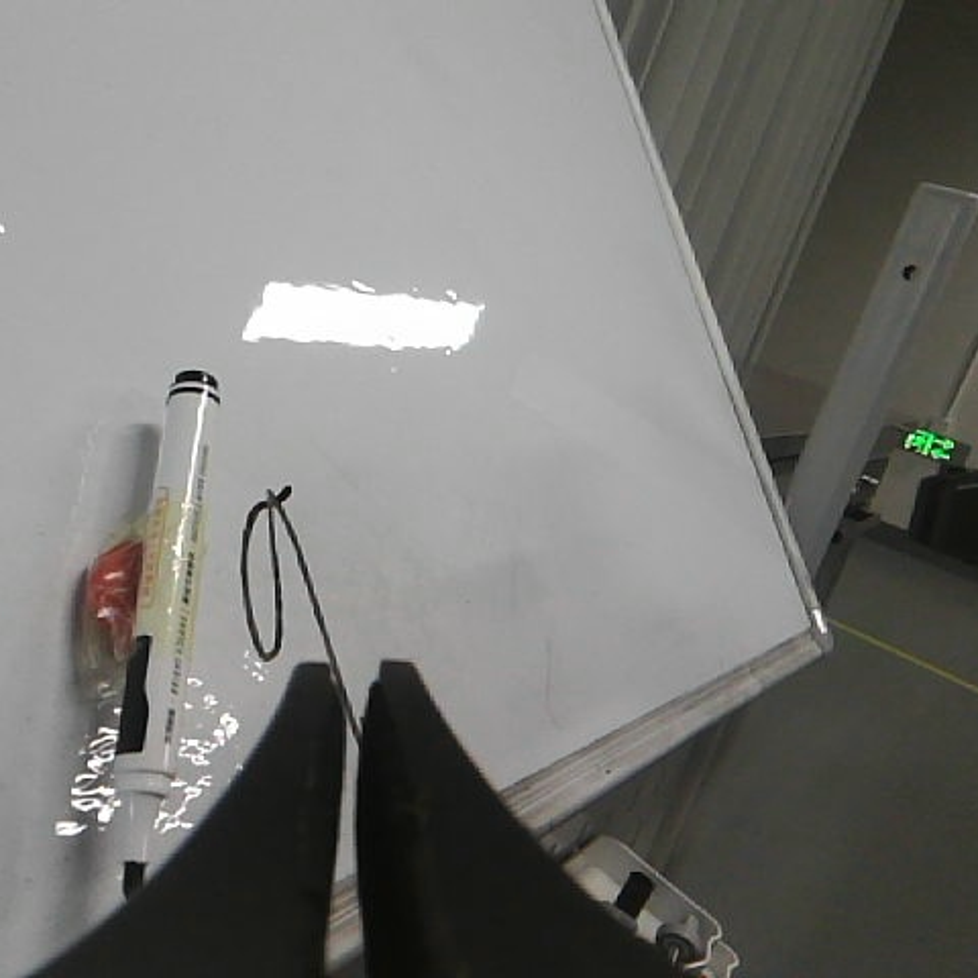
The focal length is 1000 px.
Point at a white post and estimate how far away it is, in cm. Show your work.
Location: (879, 367)
Opposite edges: (796, 534), (952, 188)
Size in pixels = √((952 − 796)² + (534 − 188)²) = 380 px
Physical size ≈ 24.8 cm
Depth = focal length × physical size ÷ size in pixels = 1000 × 24.8 ÷ 380 = 65.3 cm
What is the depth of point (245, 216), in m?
0.363
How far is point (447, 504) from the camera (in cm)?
40.8
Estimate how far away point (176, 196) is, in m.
0.338
